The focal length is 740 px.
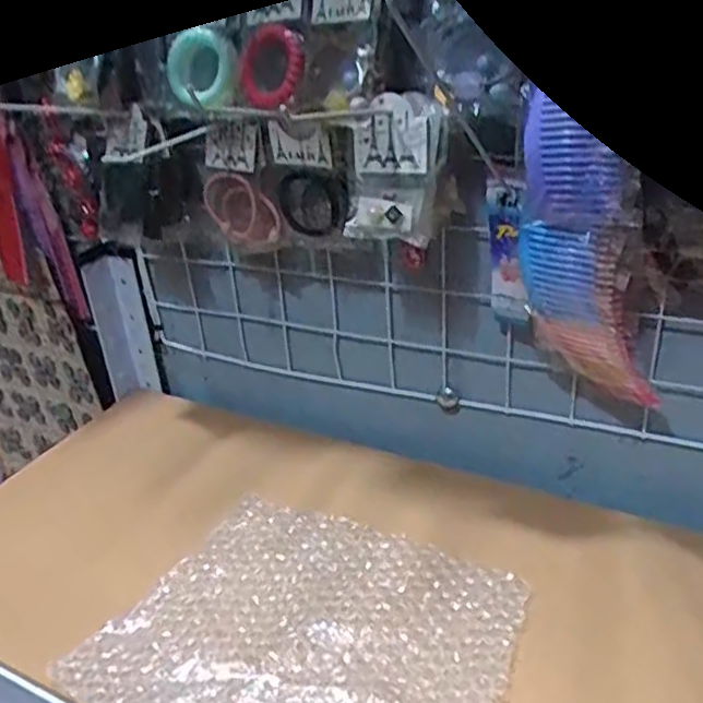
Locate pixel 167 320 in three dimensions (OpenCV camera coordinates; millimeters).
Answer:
(-180, -30, 725)

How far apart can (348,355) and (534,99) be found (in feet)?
0.917

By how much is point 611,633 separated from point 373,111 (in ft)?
1.124

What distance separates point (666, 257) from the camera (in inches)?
16.94

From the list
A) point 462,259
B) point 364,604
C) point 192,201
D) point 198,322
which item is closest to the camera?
point 364,604

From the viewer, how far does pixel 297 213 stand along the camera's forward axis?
541mm

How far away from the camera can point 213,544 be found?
54.0 cm

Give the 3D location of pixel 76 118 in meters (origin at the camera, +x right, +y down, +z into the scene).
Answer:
(-0.224, -0.190, 0.605)

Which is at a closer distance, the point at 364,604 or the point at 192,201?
the point at 364,604

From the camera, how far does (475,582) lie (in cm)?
49.0

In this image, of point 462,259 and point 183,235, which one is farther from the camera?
point 183,235

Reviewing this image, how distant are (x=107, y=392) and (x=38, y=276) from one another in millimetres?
132

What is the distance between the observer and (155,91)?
56.4 centimetres

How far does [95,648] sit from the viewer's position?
0.462 metres

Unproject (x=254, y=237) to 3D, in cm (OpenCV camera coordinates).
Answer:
(-7.4, -8.7, 56.6)

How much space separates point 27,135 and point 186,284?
7.59 inches

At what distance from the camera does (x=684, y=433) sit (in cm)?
51.2

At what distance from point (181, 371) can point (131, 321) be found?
6.9cm

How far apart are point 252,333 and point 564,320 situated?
0.999ft

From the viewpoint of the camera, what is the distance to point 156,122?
0.572m

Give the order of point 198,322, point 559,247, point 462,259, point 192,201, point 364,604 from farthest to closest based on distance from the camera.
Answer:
1. point 198,322
2. point 192,201
3. point 462,259
4. point 364,604
5. point 559,247

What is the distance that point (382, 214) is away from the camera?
45.7 centimetres

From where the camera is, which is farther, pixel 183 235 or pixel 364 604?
pixel 183 235
